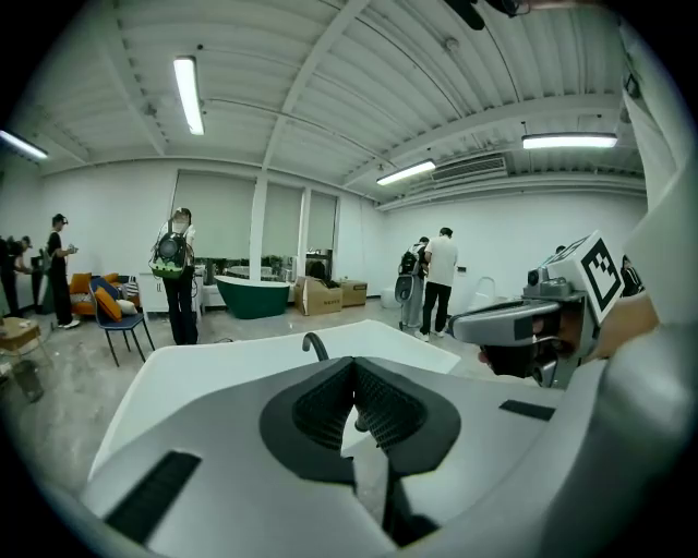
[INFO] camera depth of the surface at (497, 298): 7.2 feet
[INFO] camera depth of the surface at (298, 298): 9.4 feet
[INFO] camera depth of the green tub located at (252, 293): 7.2 feet
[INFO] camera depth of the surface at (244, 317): 7.4 feet
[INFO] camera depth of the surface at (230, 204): 7.9 feet
